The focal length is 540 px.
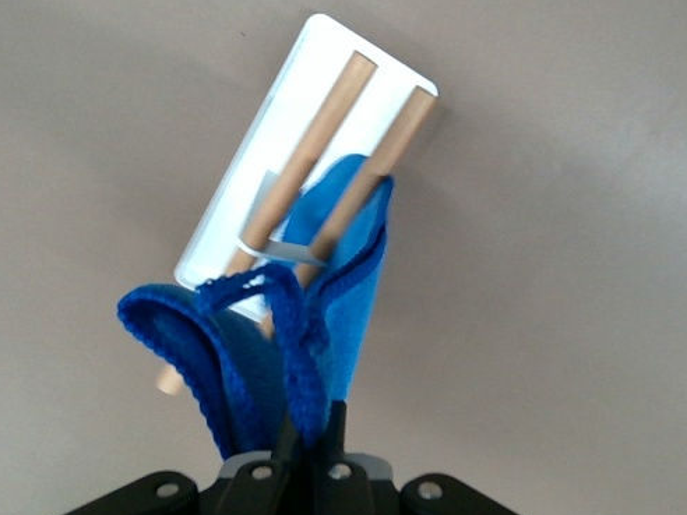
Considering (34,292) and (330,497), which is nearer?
(330,497)

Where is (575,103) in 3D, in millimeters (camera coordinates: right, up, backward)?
(175, 115, -401)

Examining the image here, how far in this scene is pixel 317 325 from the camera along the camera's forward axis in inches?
5.79

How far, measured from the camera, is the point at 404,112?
0.297 meters

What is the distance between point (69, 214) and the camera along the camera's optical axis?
17.02 inches

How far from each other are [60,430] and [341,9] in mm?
460

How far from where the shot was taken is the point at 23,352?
1.595 feet

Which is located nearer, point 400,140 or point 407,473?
point 400,140

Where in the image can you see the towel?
(330,271)

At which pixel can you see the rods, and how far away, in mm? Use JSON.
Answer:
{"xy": [346, 95], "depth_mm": 267}

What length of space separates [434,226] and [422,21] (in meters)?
0.156

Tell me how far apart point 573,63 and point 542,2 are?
5.0 cm

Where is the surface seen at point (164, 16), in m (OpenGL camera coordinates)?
(-0.125, 0.168, -0.373)

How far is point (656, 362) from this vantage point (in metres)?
0.499

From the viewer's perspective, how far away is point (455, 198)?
431 mm

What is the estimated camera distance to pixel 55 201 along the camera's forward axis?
0.428 meters

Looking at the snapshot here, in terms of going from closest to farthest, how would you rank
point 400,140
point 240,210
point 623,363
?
point 400,140, point 240,210, point 623,363

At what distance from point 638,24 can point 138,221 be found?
1.324 ft

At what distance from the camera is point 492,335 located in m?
0.484
